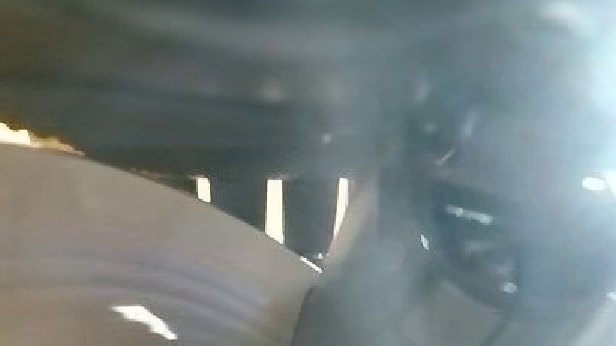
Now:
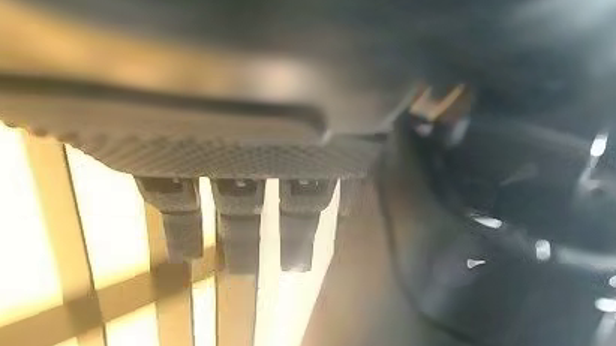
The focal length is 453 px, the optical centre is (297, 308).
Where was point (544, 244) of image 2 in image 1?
moved
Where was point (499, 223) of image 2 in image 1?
moved
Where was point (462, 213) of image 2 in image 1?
moved
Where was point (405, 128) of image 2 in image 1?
on the gripper
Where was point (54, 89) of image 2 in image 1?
on the gripper
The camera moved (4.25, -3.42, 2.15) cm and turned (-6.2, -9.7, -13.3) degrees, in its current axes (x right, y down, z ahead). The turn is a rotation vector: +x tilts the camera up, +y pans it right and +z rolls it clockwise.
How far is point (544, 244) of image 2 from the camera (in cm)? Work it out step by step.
In image 1: it moved, so can't triangulate
Estimated depth ~ 5.3 cm
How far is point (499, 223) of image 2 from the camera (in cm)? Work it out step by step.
In image 1: it moved, so can't triangulate
Estimated depth ~ 5.4 cm
